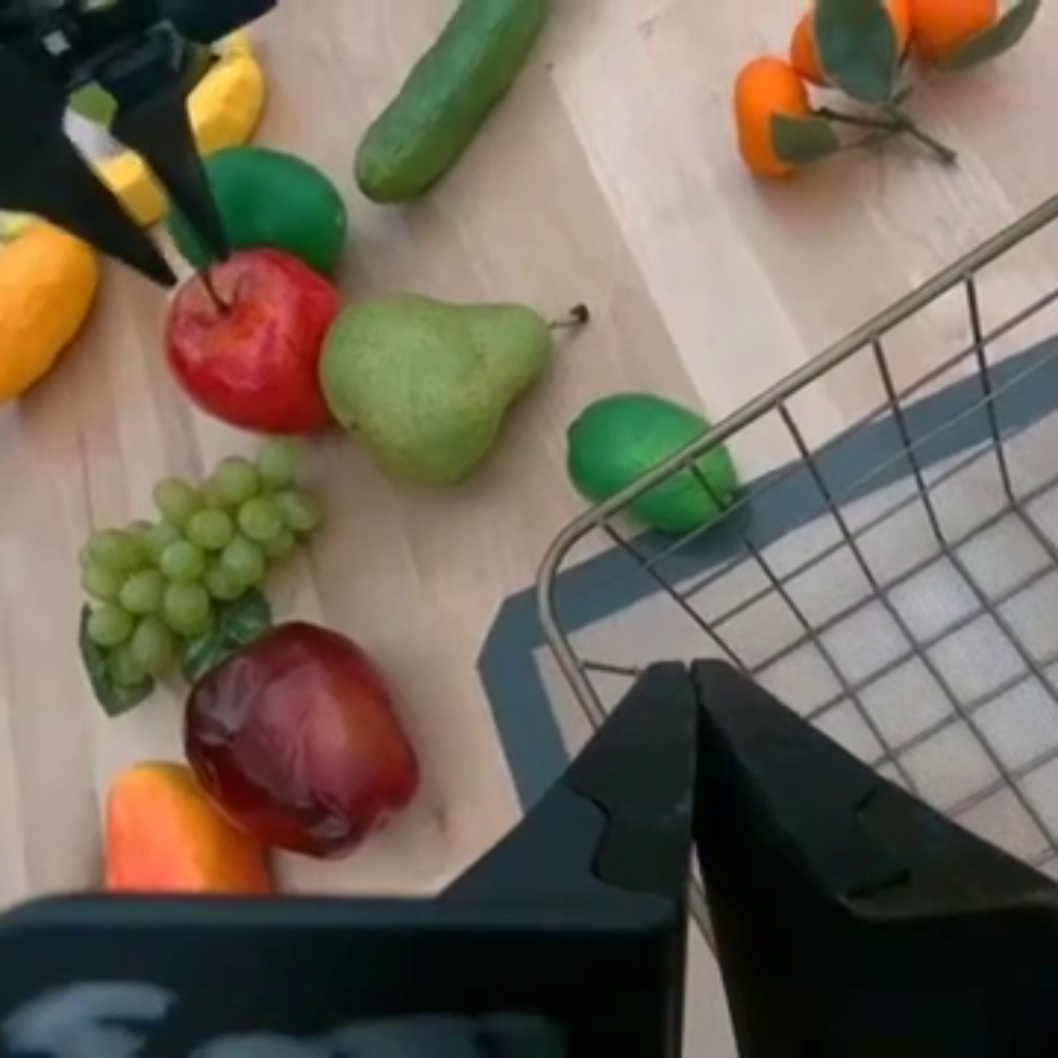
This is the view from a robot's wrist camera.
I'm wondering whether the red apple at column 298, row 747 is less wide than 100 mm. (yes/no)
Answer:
Yes.
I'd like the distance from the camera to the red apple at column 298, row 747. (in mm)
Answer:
About 337 mm.
